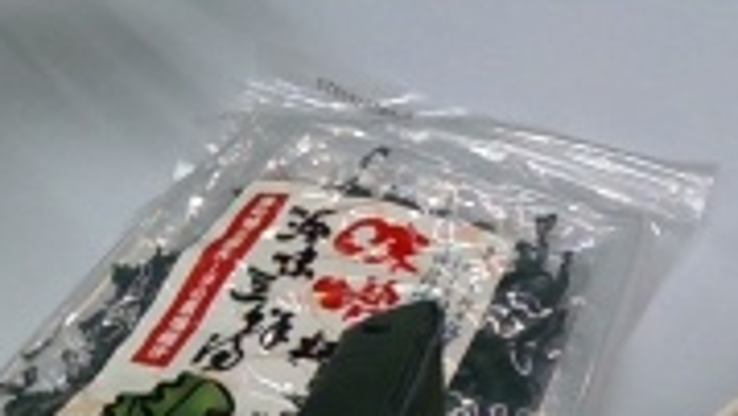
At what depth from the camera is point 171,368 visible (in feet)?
0.904

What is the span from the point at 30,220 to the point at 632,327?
0.740 ft

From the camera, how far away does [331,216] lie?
0.316m

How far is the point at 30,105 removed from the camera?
418 mm

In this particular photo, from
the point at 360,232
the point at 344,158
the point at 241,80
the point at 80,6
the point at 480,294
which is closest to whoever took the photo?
the point at 480,294

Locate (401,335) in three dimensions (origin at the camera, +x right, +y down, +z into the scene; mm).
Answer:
(4, 13, 94)

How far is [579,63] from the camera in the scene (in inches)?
15.55

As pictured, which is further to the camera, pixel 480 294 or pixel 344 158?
pixel 344 158

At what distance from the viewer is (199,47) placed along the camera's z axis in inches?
17.09

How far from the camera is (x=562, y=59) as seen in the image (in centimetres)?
39.9

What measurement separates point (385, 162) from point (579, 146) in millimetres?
77

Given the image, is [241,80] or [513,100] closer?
[513,100]

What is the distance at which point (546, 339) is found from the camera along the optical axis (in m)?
0.274

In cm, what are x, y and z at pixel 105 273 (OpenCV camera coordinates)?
(-8.3, 2.3, 31.5)

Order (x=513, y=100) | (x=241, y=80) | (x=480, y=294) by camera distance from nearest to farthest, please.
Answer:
1. (x=480, y=294)
2. (x=513, y=100)
3. (x=241, y=80)

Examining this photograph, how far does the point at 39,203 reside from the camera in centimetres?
37.2

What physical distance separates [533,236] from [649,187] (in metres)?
0.056

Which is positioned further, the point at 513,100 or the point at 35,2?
the point at 35,2

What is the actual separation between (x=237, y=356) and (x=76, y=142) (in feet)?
0.524

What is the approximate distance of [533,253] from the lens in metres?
0.302

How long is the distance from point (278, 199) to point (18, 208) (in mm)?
108

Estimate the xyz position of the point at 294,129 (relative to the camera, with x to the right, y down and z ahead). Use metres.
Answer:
(-0.027, -0.030, 0.371)

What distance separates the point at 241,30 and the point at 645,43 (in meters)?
0.184
